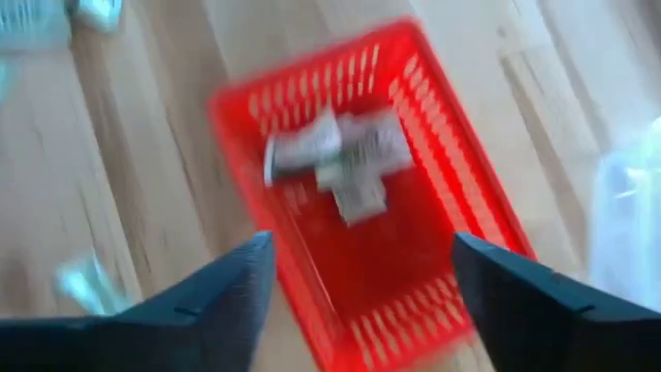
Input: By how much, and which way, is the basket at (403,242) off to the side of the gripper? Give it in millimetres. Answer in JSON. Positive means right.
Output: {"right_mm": 33}
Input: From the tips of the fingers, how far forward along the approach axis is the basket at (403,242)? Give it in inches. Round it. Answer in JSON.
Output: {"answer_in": 3}
